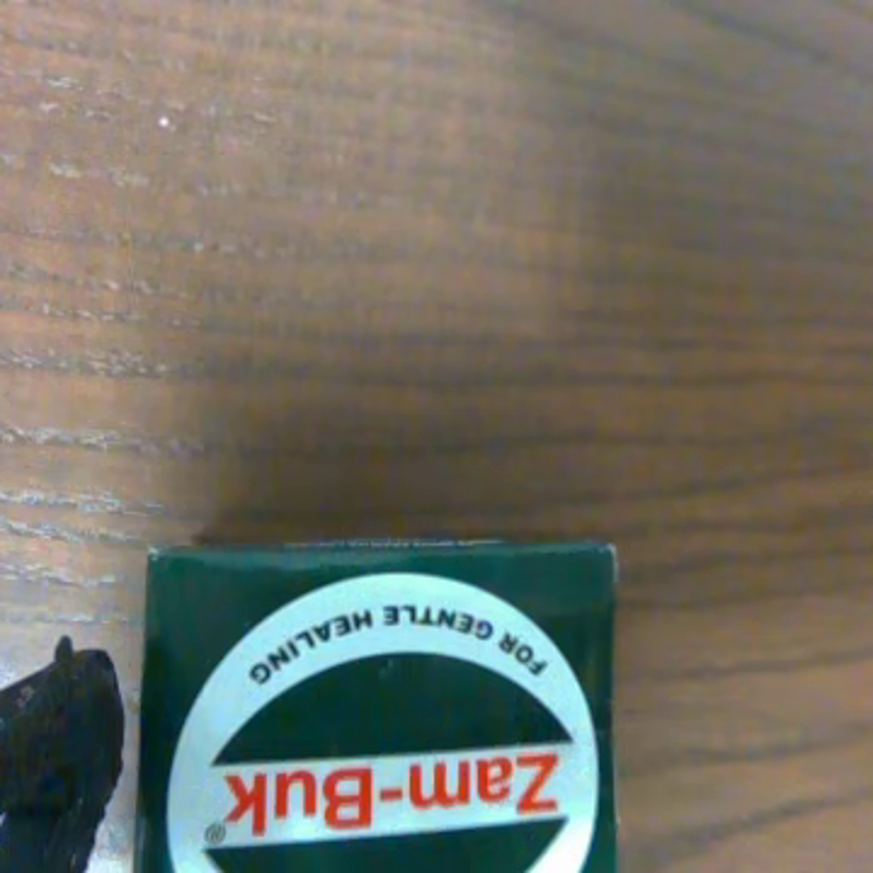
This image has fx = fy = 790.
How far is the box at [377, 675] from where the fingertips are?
1.7 cm

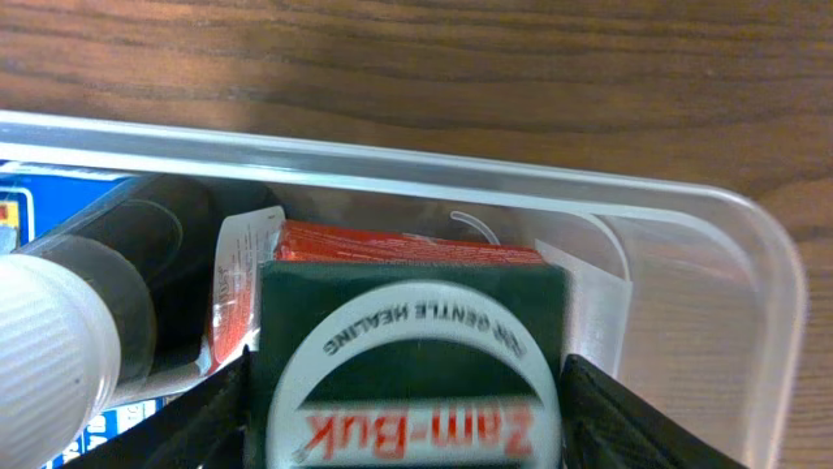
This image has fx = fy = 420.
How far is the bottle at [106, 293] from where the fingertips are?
6.1 cm

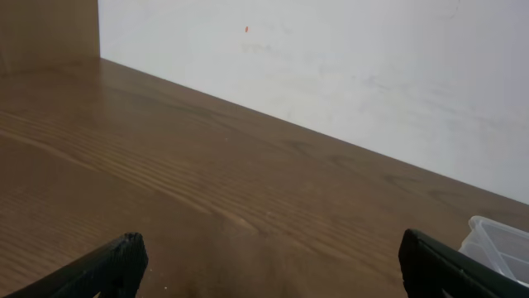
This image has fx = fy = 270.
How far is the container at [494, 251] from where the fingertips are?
27.5 cm

